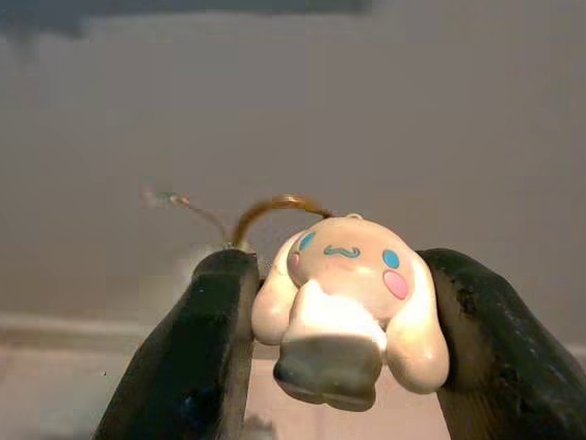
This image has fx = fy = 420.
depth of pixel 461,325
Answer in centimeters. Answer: It's about 7.4cm away.
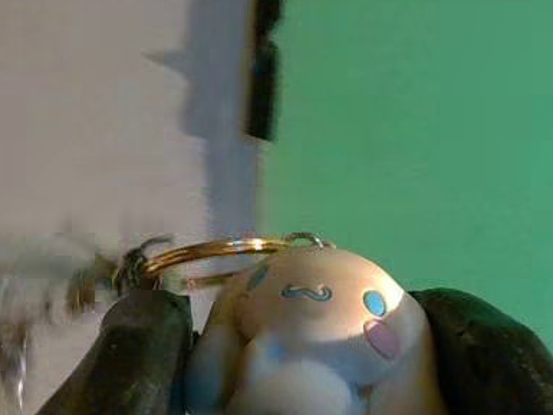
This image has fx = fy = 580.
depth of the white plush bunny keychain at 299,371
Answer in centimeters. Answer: It's about 7.8cm away.
